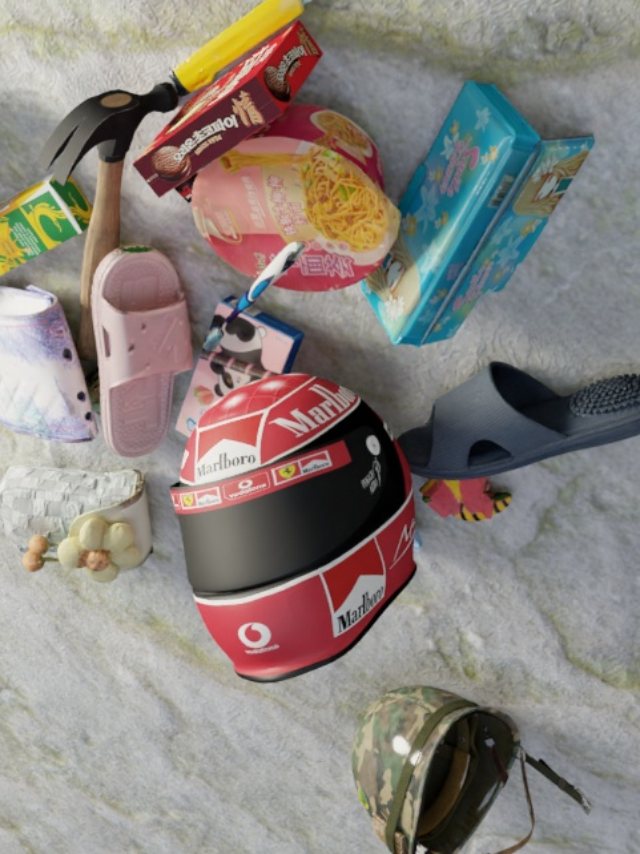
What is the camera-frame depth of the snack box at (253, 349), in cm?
122.3
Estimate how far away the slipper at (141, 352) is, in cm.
121.5
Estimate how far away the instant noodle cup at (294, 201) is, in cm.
107.6
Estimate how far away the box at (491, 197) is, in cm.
108.3
